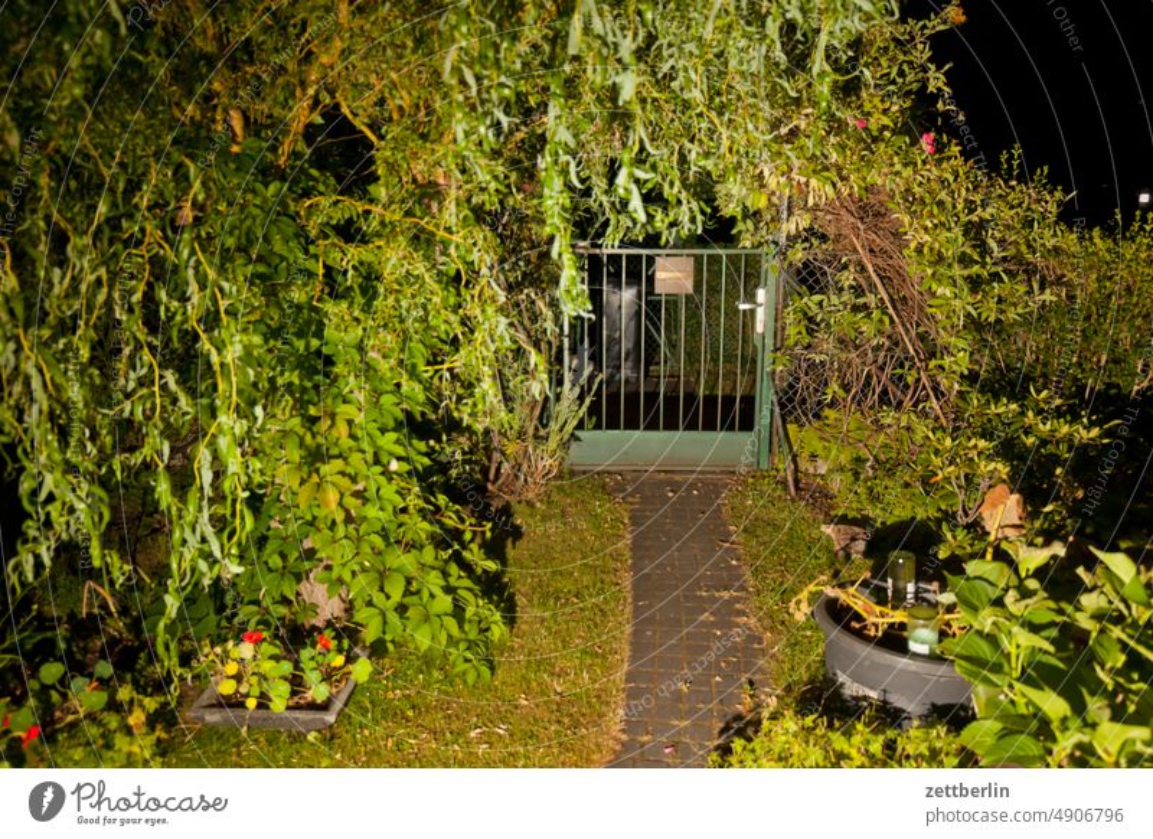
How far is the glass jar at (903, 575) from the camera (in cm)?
318.9
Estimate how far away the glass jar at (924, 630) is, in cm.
294.7
